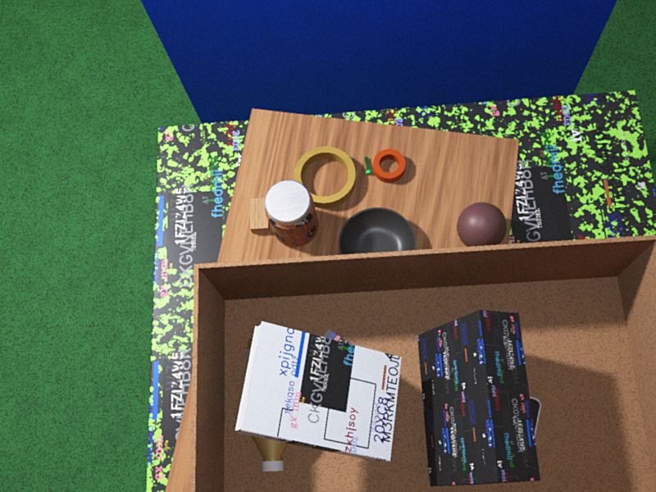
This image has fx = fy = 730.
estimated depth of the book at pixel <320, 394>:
913 millimeters
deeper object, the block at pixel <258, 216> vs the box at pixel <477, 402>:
The block
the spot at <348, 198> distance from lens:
1160 millimeters
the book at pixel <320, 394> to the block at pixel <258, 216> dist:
337 millimeters
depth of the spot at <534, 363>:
1053 millimeters
